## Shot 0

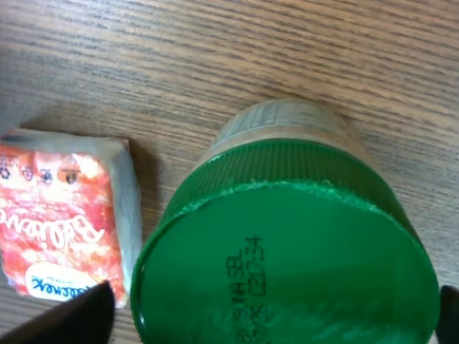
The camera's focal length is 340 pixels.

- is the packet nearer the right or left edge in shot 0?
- Left
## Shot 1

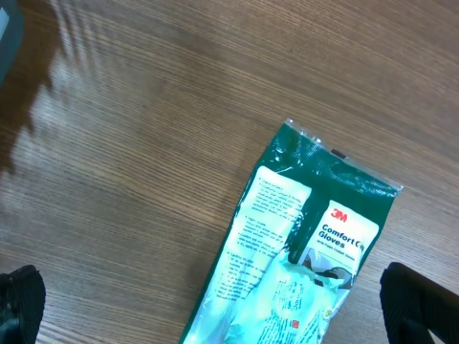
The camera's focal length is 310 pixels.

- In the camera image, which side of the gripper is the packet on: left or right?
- Right
